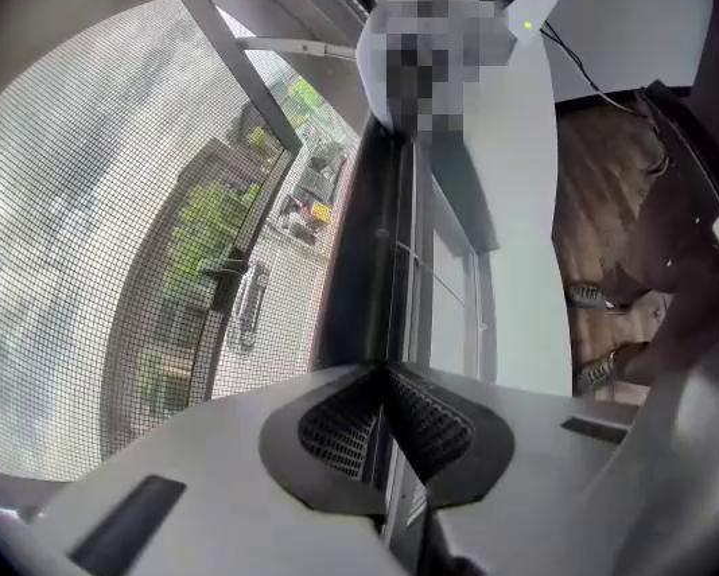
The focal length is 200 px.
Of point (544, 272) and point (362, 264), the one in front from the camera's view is point (362, 264).
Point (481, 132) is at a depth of 35.6 cm.
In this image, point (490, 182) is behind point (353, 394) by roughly 40.2 cm.
